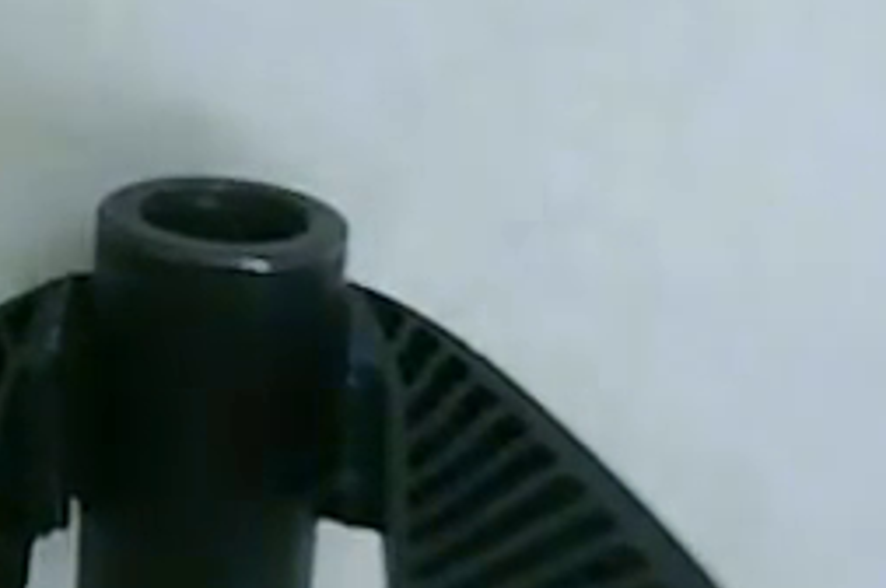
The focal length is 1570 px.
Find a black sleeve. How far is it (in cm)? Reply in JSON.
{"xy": [208, 442], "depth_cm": 12.1}
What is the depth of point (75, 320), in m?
0.129
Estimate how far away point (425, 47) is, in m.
0.147
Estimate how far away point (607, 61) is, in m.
0.148
